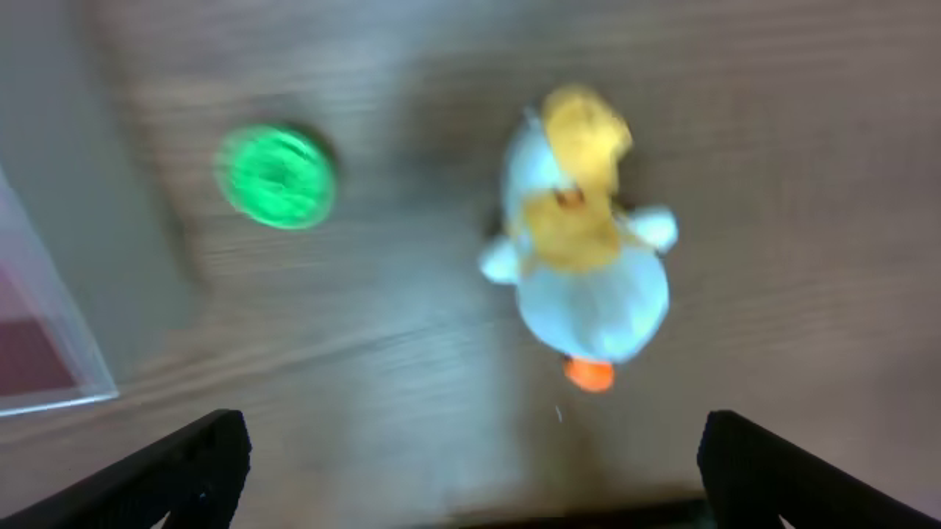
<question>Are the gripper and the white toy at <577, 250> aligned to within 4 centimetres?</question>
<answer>No</answer>
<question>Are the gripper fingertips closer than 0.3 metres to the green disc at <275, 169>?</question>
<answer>Yes</answer>
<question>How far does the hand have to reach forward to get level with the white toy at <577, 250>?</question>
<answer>5.3 inches</answer>
